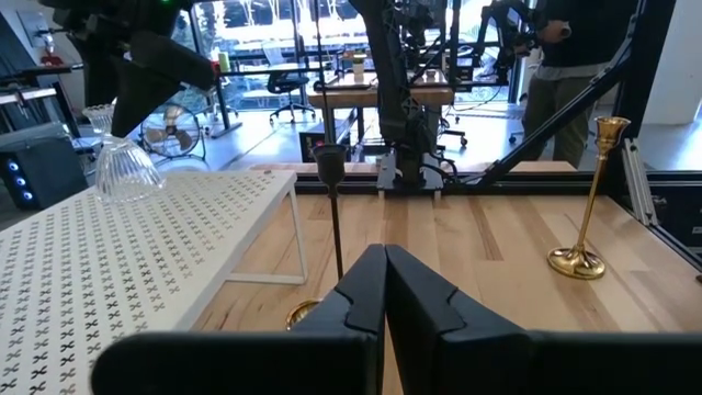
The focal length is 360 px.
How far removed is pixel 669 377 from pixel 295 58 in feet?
14.683

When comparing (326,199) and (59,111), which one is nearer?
(326,199)

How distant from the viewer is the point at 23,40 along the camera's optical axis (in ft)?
11.318

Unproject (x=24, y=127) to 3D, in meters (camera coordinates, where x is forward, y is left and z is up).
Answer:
(3.111, 2.911, 0.646)

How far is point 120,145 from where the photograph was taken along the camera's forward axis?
0.343m

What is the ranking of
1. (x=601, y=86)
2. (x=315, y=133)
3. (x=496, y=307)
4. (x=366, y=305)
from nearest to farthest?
(x=366, y=305) < (x=496, y=307) < (x=601, y=86) < (x=315, y=133)

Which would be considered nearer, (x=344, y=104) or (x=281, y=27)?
(x=344, y=104)

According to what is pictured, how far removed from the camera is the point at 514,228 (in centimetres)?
58.2

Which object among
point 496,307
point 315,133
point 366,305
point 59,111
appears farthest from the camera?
point 59,111

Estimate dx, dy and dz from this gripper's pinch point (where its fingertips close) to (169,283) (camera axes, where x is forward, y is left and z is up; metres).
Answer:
(0.137, 0.138, -0.039)

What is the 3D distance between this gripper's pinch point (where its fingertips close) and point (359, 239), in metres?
0.474

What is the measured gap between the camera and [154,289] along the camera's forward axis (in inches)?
9.53

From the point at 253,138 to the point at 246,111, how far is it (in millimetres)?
760

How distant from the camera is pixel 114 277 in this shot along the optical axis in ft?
0.841

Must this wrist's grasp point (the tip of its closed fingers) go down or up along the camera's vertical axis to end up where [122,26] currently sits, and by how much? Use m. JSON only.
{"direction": "up", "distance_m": 0.173}

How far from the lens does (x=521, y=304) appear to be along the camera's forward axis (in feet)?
1.392

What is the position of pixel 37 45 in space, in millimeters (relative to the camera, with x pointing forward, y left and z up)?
(3522, 3160, 1555)

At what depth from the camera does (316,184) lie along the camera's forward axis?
0.761 m

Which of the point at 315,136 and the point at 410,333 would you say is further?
the point at 315,136

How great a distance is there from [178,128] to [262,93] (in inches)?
51.31

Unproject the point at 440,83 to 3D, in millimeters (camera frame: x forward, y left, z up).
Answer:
(1911, -469, 630)

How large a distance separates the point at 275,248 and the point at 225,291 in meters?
0.115

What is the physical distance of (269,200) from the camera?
13.86 inches

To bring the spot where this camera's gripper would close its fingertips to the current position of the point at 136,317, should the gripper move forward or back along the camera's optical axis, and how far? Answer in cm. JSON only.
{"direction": "forward", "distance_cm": 10.8}

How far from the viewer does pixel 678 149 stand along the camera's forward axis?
3.001 meters

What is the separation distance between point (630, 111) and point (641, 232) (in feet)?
0.686

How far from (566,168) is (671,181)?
0.175 metres
